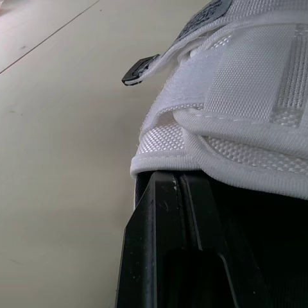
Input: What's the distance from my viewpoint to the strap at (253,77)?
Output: Estimated at 7.1 cm.
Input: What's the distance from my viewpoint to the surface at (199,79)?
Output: Estimated at 8.0 cm.
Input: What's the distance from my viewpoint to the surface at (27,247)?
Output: Estimated at 10.3 cm.
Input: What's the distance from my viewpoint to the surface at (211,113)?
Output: Estimated at 7.1 cm.
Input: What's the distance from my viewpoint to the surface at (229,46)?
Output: Estimated at 8.1 cm.
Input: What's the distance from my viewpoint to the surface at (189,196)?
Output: Estimated at 6.6 cm.
